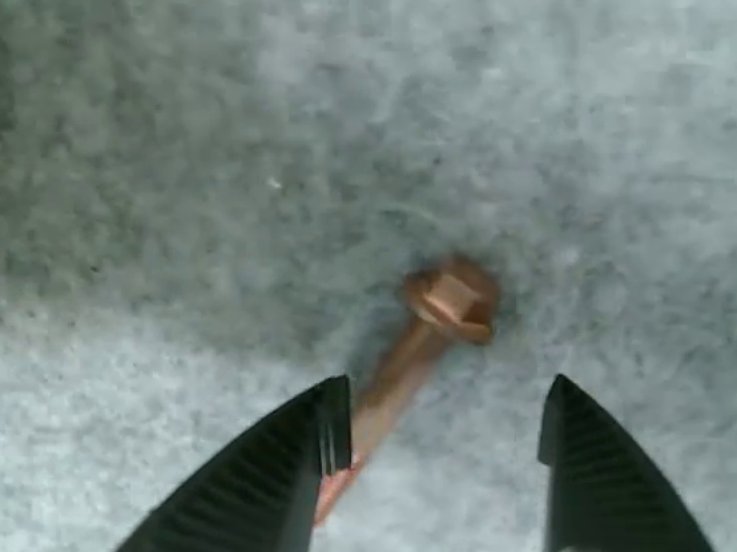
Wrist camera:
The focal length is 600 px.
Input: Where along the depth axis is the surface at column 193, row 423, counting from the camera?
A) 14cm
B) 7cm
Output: A
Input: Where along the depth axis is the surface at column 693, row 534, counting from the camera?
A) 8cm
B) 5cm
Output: A
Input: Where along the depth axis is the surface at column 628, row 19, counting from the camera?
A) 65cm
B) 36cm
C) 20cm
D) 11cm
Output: D
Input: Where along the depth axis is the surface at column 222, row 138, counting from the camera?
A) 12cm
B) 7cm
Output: A
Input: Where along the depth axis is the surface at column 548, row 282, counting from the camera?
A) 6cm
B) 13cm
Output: B
